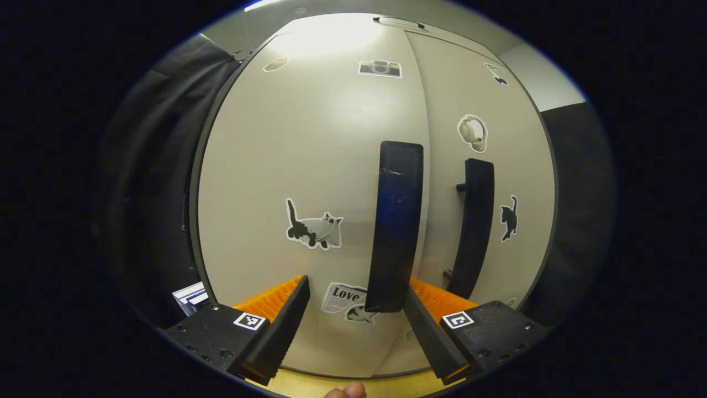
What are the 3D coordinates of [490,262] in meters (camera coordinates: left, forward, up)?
(-0.170, 0.154, -0.086)

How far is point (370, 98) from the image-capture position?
159 mm

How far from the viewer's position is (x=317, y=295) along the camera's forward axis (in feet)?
0.51

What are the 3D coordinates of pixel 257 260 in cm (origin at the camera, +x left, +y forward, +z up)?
(10.0, 15.8, -7.1)

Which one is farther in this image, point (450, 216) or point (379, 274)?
point (450, 216)

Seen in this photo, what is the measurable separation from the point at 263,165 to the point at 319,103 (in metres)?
0.10

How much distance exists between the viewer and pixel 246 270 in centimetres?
15.8

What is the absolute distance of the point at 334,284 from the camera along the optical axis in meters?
0.15

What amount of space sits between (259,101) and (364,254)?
9.17 inches

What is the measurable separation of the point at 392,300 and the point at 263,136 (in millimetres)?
214

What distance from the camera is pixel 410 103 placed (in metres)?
0.16

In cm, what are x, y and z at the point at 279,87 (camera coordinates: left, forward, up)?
(9.1, 16.4, 16.3)

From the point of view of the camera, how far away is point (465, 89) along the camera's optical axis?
0.16m

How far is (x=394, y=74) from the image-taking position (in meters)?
0.16

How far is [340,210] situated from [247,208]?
0.320 feet

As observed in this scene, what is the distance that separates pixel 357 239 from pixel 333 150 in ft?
0.31

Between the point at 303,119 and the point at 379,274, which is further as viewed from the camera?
the point at 303,119

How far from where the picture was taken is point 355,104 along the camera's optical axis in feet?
0.52

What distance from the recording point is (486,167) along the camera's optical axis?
11.3cm

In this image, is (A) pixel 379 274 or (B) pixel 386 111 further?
(B) pixel 386 111

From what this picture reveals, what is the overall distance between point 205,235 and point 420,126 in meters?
0.29
